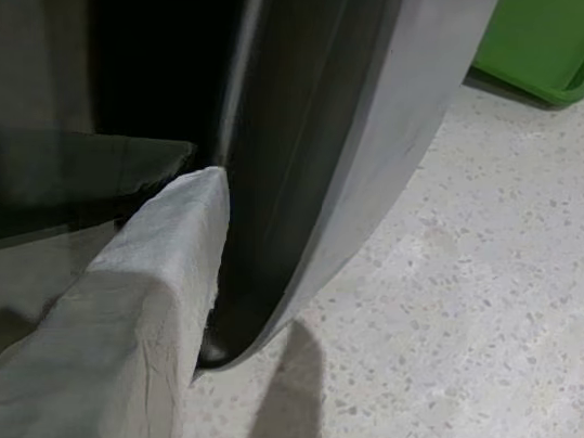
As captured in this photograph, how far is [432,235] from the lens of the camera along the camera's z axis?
12.00 inches

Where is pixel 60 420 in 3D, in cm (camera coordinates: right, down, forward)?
(-2.4, 2.1, 7.7)

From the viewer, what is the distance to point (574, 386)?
284 mm

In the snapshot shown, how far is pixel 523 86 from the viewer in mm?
356

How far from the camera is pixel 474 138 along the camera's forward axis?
34.3cm

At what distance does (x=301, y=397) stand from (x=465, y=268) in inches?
3.77

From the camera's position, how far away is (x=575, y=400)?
0.281 m

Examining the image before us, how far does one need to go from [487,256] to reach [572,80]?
14.6 cm

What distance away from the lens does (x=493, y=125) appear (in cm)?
35.2

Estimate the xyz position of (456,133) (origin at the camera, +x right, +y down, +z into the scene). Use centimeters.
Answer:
(8.3, -4.3, 34.2)

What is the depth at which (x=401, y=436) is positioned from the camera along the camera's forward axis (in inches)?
10.06

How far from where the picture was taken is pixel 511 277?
1.000 ft

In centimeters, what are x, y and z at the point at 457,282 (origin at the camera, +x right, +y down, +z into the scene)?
(7.2, 2.7, 29.6)

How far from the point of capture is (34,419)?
3.06 inches
